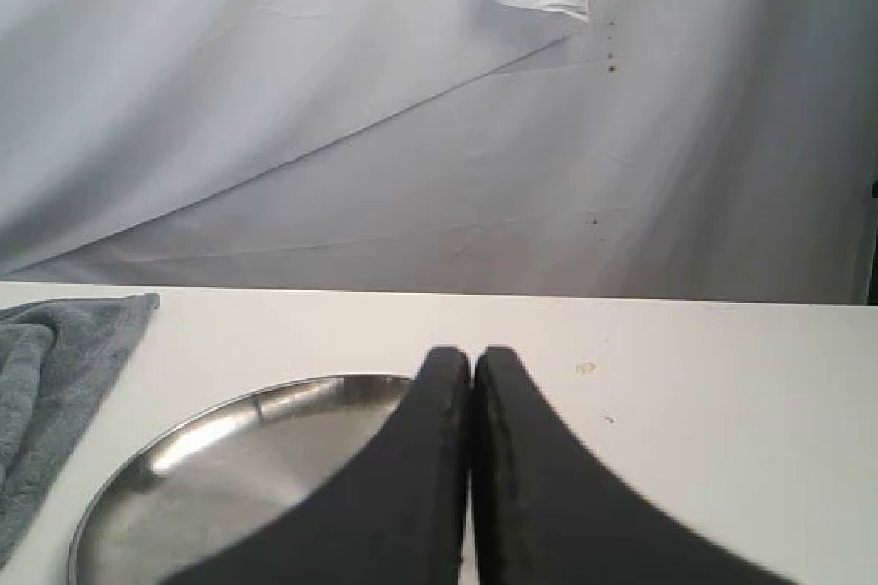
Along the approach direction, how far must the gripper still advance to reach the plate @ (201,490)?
That'd be 27.5 centimetres.
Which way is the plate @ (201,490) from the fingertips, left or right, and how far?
Around 15.4 centimetres left.
